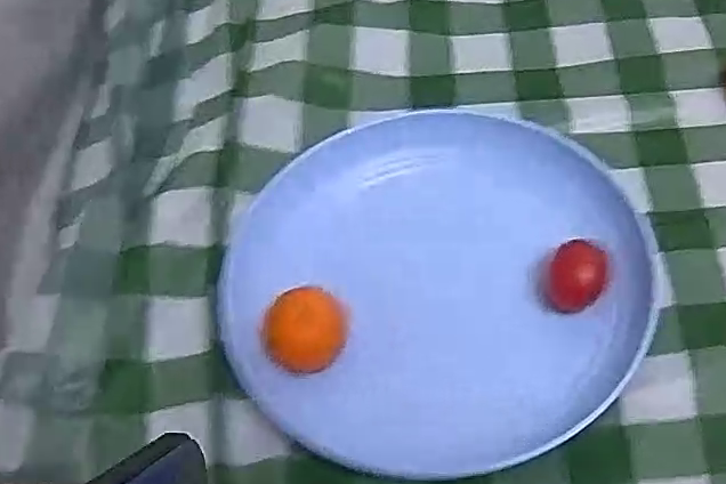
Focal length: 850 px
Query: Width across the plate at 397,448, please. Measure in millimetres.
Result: 196mm
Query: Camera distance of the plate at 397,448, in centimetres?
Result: 34.3cm
